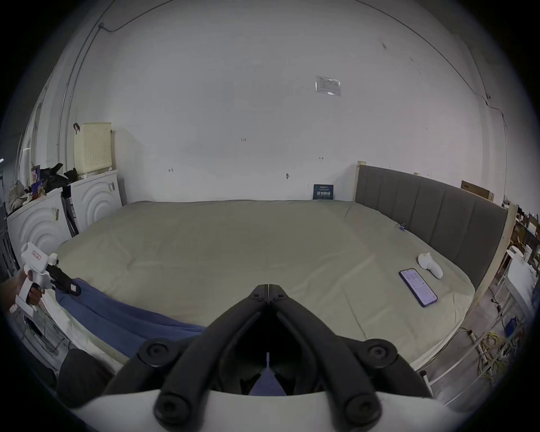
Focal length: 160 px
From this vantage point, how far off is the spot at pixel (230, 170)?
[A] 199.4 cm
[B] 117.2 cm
B

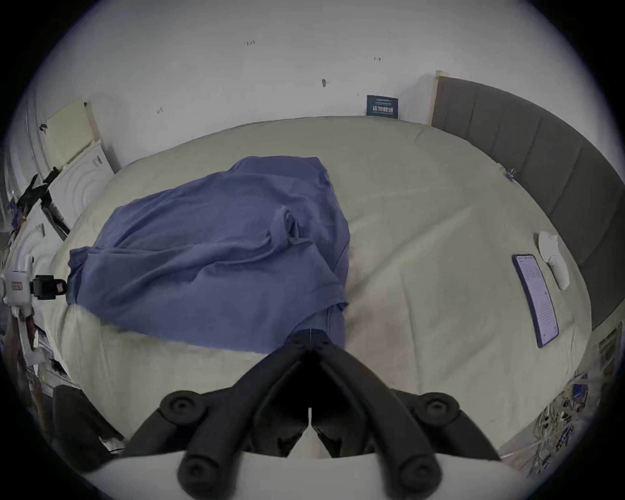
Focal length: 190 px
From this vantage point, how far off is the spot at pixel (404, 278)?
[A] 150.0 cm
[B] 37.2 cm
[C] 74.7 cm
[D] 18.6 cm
D

